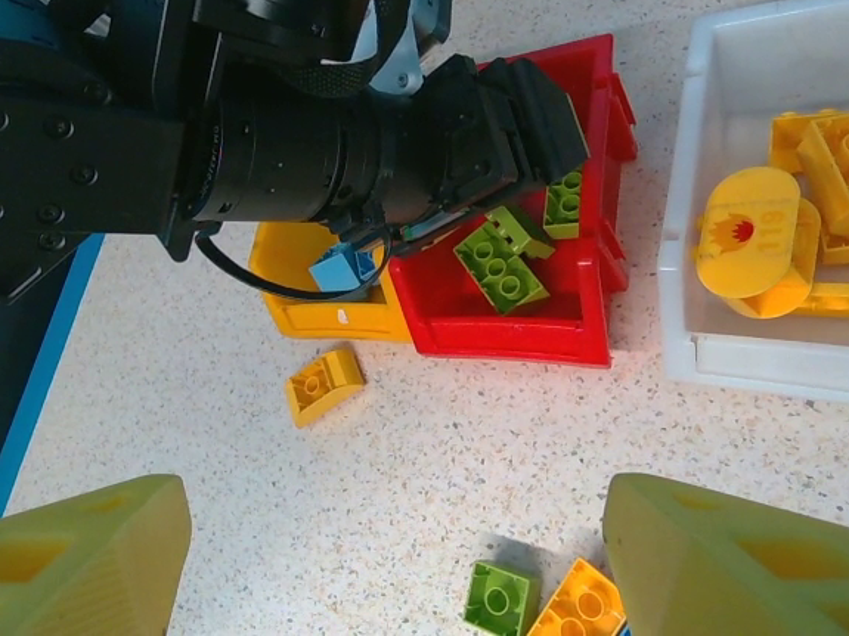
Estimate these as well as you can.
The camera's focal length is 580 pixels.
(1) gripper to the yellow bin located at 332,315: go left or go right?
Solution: left
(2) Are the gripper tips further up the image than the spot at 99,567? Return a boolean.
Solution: true
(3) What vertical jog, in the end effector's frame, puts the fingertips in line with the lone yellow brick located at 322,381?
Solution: 7.0 in down
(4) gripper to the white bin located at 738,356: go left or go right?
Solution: right
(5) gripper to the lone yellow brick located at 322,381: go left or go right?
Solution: left
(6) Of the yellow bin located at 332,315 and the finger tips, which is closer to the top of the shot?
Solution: the yellow bin located at 332,315
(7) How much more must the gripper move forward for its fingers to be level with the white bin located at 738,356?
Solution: about 6.1 in
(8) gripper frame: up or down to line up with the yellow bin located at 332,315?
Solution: down
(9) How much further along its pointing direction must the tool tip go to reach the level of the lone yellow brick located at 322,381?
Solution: about 11.2 in
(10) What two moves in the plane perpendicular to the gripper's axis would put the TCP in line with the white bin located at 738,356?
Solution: 6.3 in right, 2.8 in down
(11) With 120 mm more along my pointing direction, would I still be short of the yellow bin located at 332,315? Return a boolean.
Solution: true
